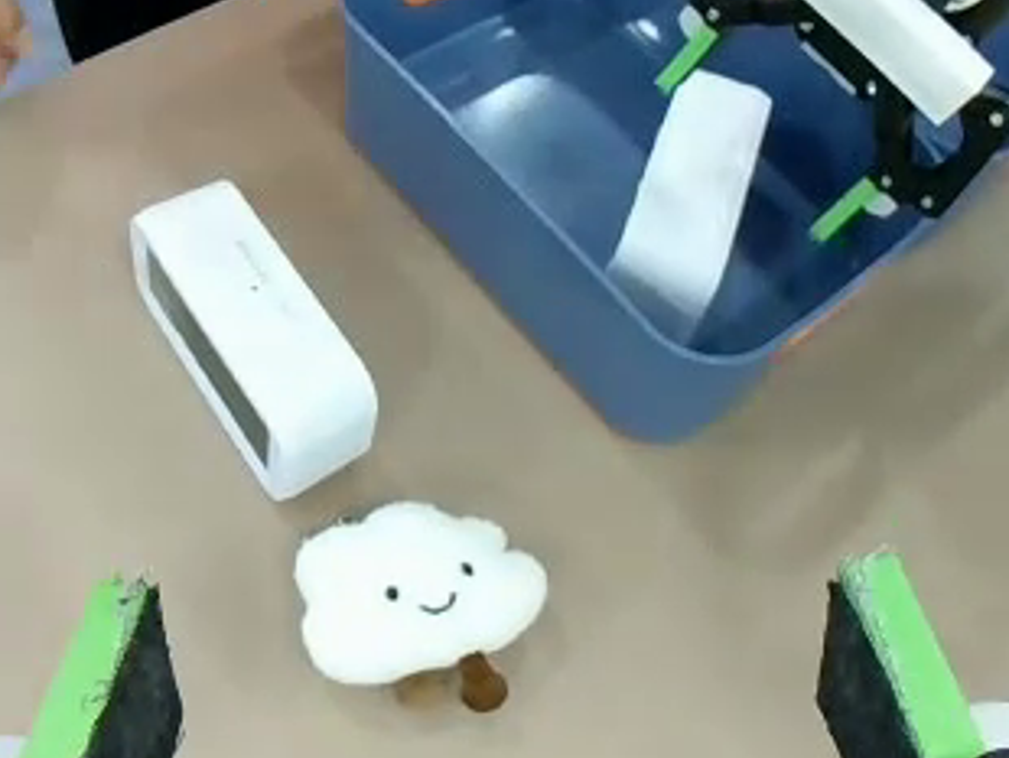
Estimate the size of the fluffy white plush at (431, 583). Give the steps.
Physical size ≈ 9.6 cm
Opposite edges: (304, 615), (531, 558)
Apparent size = √((531 − 304)² + (615 − 558)²) = 234 px
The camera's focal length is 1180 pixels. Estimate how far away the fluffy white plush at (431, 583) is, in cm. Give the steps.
Distance = focal length × physical size / apparent size = 1180 × 9.6 / 234 = 48.4 cm
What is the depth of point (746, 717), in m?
0.488
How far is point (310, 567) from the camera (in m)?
0.462
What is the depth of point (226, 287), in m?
0.484
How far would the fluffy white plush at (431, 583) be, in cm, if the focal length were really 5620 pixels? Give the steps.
Distance = focal length × physical size / apparent size = 5620 × 9.6 / 234 = 230.6 cm
